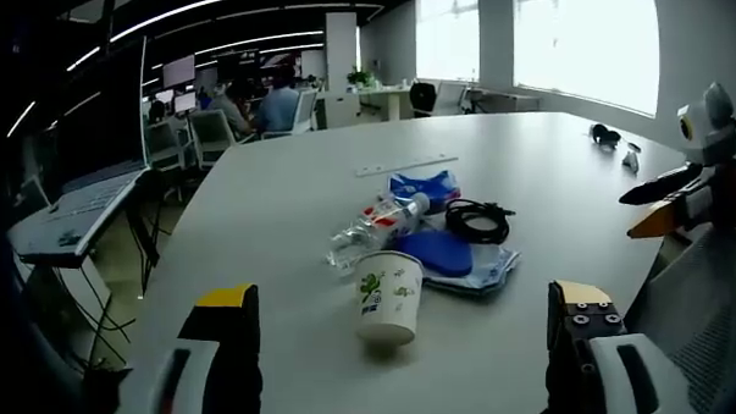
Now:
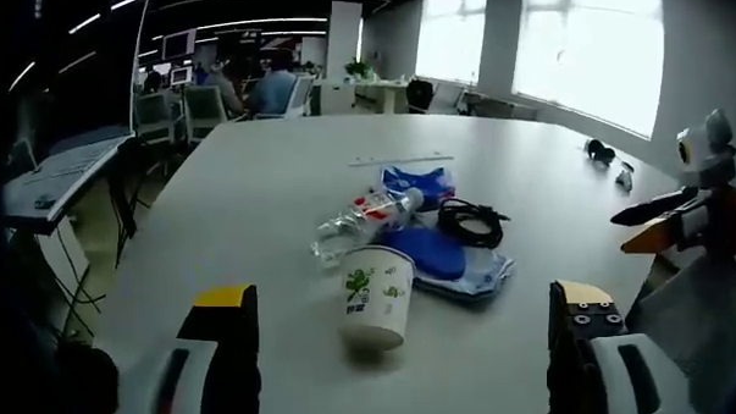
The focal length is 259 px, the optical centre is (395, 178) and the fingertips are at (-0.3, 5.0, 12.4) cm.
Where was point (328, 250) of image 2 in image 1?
[344, 259]
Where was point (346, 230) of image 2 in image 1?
[358, 239]
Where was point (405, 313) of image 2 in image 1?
[416, 310]
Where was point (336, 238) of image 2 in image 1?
[349, 248]
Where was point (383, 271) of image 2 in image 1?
[393, 274]
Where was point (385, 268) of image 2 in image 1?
[394, 270]
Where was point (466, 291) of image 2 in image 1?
[473, 286]
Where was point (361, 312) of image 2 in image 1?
[375, 311]
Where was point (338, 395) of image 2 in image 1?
[354, 392]
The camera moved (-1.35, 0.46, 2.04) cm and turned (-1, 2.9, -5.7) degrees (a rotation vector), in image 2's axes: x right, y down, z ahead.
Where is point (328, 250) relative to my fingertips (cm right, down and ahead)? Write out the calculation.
Match in image 1: (344, 259)
Lens distortion: small
Corrected for the turn = (344, 259) rotated by (1, -2.9, 5.7) degrees = (323, 249)
Parallax in x = 323 − 328 = -5 px, too small to triangulate
Depth by eye ≈ 30.5 cm
Right of the camera ≈ -8.2 cm
Down from the camera ≈ 9.0 cm
From the fingertips = (right, down, depth) − fingertips = (-8.2, 9.0, 30.5) − (-0.3, 5.0, 12.4) = (-7.9, 4.0, 18.1) cm
Between the fingers? no
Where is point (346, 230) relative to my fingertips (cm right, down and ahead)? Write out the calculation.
Match in image 1: (358, 239)
Lens distortion: small
Corrected for the turn = (358, 239) rotated by (1, -2.9, 5.7) degrees = (339, 230)
Parallax in x = 339 − 346 = -7 px, too small to triangulate
Depth by eye ≈ 31.2 cm
Right of the camera ≈ -6.0 cm
Down from the camera ≈ 6.5 cm
From the fingertips = (right, down, depth) − fingertips = (-6.0, 6.5, 31.2) − (-0.3, 5.0, 12.4) = (-5.7, 1.5, 18.8) cm
Between the fingers? no
